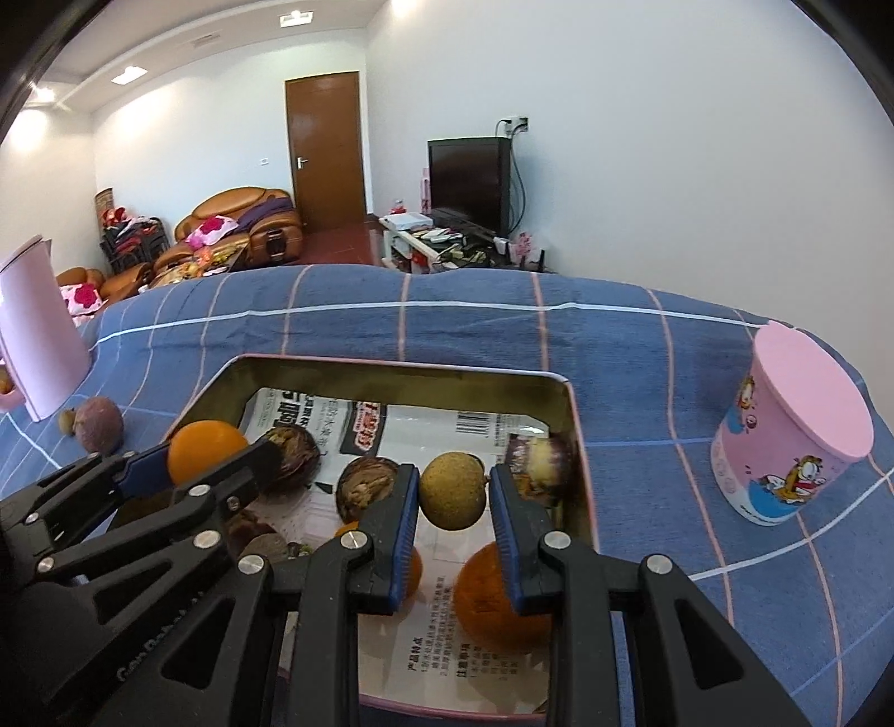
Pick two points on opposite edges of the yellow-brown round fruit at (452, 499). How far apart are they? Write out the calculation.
Actual span ≈ 2.6 cm
Edge pixels: (452, 452), (452, 530)
Span in pixels = 530 - 452 = 78 px
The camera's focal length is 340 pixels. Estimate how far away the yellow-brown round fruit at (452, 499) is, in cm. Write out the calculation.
Depth = focal length * actual span / span in pixels = 340 * 2.6 / 78 = 11.3 cm
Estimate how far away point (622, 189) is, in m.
0.872
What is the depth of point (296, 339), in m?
0.229
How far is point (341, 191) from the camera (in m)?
3.547
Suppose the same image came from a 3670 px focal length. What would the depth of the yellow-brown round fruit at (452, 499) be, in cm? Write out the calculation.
Depth = focal length * actual span / span in pixels = 3670 * 2.6 / 78 = 122.3 cm
